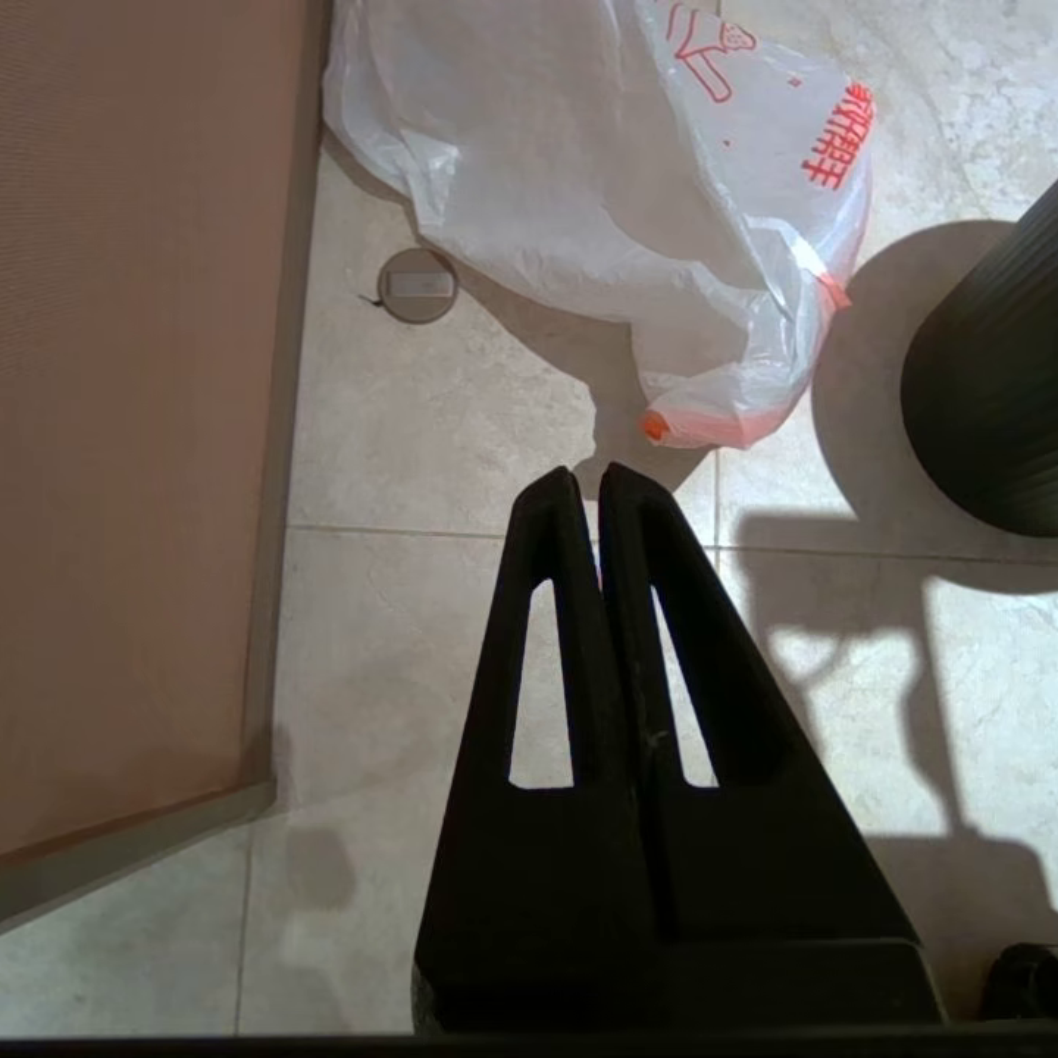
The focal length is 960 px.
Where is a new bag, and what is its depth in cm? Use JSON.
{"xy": [592, 163], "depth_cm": 58.3}
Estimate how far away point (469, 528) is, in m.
0.67
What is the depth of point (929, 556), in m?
0.66
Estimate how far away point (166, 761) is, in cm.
46.2
